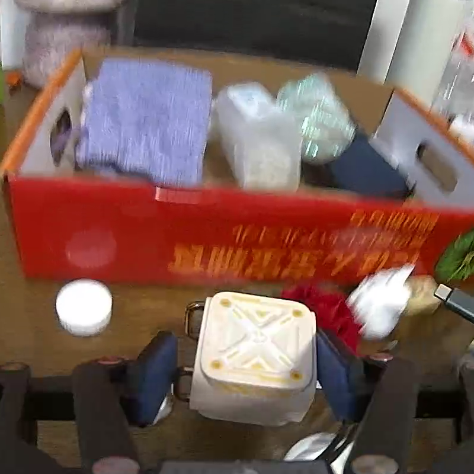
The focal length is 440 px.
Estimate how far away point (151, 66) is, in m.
0.347
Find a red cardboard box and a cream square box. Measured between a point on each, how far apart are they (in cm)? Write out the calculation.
Red cardboard box: pixel (252, 243), depth: about 23.6 cm
Cream square box: pixel (255, 358), depth: about 13.6 cm
Difference in the image plane: about 3.4 cm
Depth difference = 23.6 - 13.6 = 10.0 cm
Straight-line distance = sqrt(difference in the image plane^2 + depth difference^2) = sqrt(3.4^2 + 10.0^2) = 10.6 cm
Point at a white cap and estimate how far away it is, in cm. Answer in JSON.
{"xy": [83, 306], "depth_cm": 21.7}
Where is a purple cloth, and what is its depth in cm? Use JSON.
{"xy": [146, 124], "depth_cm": 30.9}
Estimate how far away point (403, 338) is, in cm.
25.1
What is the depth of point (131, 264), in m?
0.234
